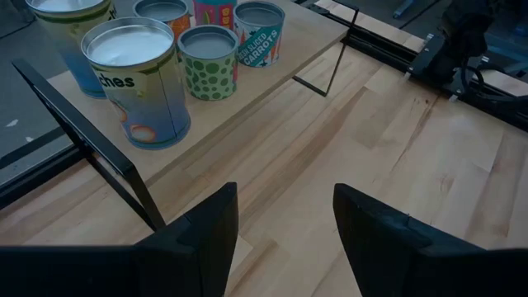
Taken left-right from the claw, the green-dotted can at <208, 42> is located 7.2 cm to the left.
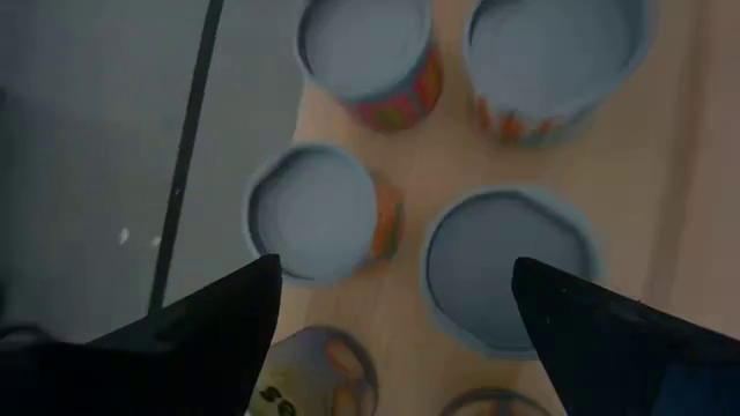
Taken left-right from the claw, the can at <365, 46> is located 1.3 cm to the left.
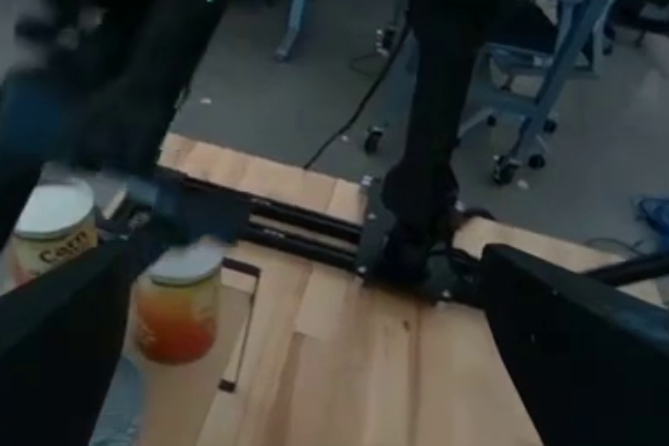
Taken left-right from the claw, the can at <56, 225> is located 16.0 cm to the left.
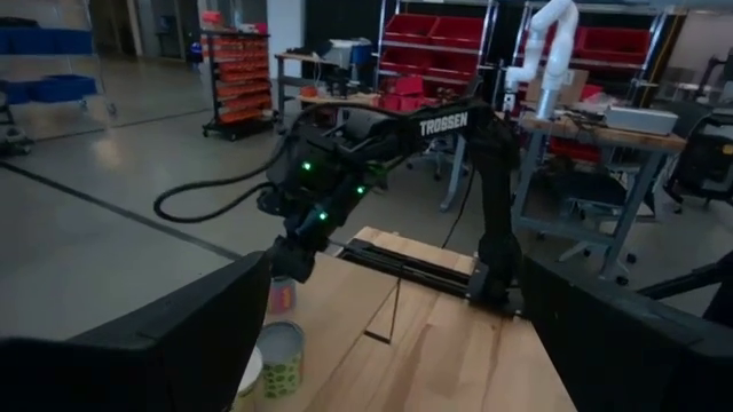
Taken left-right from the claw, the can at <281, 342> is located 11.2 cm to the left.
